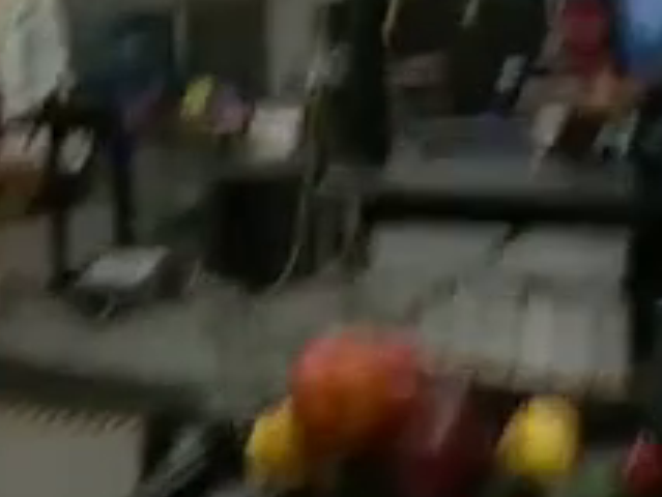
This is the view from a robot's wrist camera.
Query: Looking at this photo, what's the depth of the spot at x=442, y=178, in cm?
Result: about 121.7 cm
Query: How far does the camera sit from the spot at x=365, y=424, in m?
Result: about 0.694 m
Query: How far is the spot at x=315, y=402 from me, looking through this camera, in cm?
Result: about 70.2 cm
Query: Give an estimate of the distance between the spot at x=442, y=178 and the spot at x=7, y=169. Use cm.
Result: about 403.6 cm
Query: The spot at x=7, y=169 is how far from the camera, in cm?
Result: about 484.6 cm
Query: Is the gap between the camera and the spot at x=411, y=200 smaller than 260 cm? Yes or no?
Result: yes
